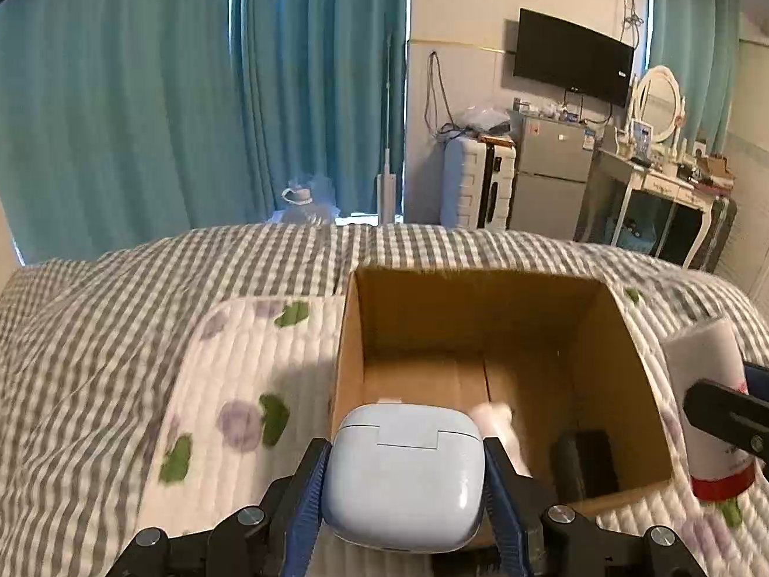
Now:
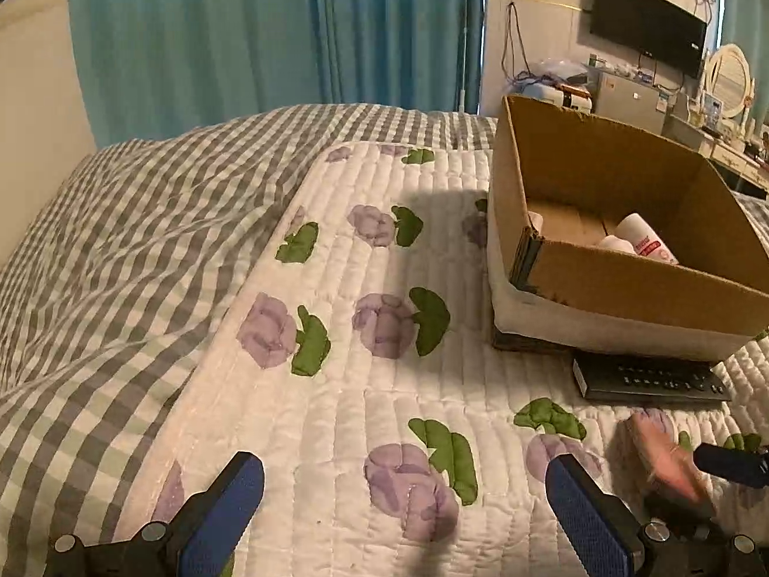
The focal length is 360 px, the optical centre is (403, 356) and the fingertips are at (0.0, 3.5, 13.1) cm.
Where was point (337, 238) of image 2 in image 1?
[209, 449]
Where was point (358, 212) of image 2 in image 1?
[227, 412]
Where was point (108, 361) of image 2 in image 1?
out of view
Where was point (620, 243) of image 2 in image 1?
[495, 415]
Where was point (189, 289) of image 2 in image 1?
[98, 528]
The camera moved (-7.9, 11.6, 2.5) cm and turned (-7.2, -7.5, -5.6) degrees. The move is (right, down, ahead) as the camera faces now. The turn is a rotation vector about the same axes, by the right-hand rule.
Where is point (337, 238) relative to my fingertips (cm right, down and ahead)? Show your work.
Same point in image 1: (209, 449)
Lens distortion: too large to triangulate
Estimated depth ≈ 25.9 cm
Right of the camera ≈ -5.0 cm
Down from the camera ≈ -8.9 cm
Offset = (right, down, depth) - fingertips = (-5.0, -8.9, 25.9) - (0.0, 3.5, 13.1) = (-5.0, -12.4, 12.8) cm
Would the fingertips close on that exact spot? no
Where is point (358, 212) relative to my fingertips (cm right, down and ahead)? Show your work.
Same point in image 1: (227, 412)
Lens distortion: too large to triangulate
Estimated depth ≈ 28.1 cm
Right of the camera ≈ -3.7 cm
Down from the camera ≈ -11.9 cm
Offset = (right, down, depth) - fingertips = (-3.7, -11.9, 28.1) - (0.0, 3.5, 13.1) = (-3.7, -15.4, 15.0) cm
Would the fingertips close on that exact spot? no
